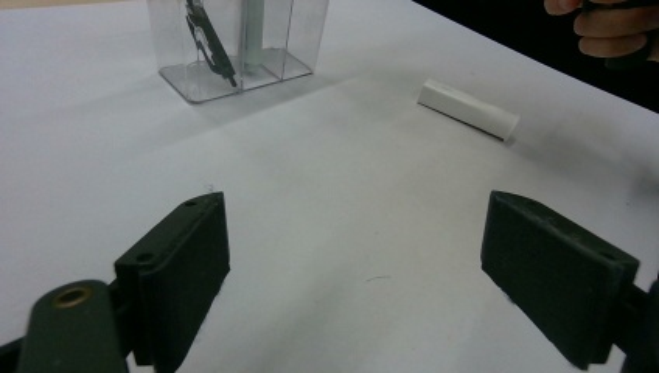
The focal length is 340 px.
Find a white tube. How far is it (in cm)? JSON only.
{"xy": [485, 117], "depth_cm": 30.1}
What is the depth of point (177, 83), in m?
0.250
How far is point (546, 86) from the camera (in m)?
0.431
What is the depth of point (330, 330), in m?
0.155
